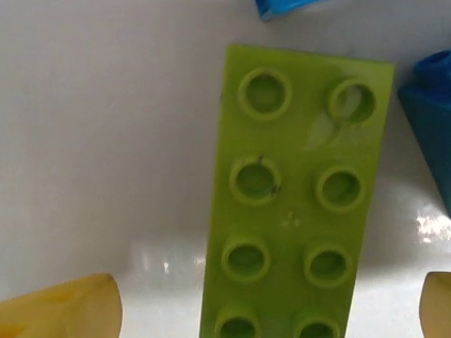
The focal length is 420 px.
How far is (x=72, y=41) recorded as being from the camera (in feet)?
0.306

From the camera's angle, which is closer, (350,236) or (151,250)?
(350,236)

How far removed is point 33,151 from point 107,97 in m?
0.022

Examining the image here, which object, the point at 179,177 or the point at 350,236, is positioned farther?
the point at 179,177

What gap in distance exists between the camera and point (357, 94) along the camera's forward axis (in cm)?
7.5

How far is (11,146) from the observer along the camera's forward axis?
10.1 centimetres

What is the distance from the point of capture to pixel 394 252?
107mm

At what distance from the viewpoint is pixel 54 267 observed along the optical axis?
4.33 inches

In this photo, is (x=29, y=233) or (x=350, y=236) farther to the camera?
(x=29, y=233)

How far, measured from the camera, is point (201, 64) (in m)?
0.094

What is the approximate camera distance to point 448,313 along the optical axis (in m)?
0.079

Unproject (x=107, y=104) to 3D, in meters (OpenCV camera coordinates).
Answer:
(-0.027, -0.015, 0.097)

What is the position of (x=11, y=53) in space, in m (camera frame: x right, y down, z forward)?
(-0.047, -0.026, 0.094)

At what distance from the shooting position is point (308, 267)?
8.2 cm

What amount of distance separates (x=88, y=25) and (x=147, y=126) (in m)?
0.025

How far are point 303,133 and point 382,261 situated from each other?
5.1 cm

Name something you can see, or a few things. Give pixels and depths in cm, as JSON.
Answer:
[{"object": "loose green lego", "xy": [294, 205], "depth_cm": 8.1}]
